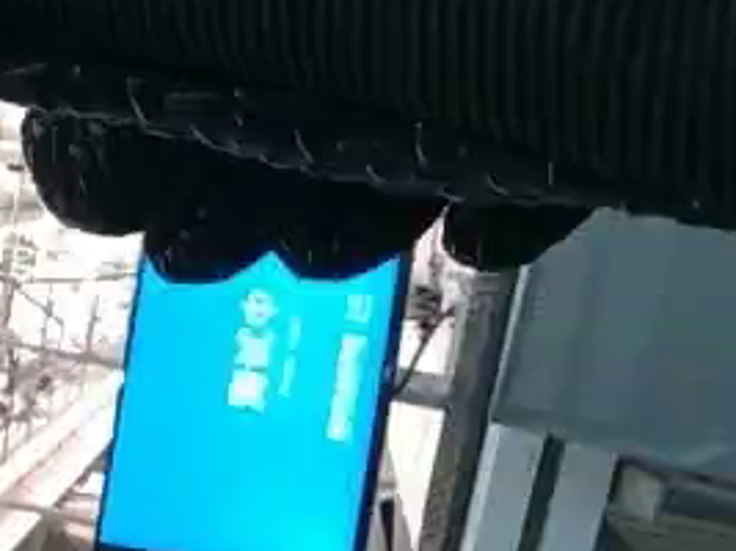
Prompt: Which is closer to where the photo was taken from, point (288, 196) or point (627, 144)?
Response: Point (627, 144)

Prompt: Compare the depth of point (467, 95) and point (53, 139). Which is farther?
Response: Point (53, 139)

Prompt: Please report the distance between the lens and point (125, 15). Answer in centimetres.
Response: 6.7 cm

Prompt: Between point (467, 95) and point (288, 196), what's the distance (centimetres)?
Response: 4.6 cm

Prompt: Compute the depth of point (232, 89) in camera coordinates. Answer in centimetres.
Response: 6.8 cm

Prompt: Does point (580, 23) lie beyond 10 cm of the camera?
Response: Nope

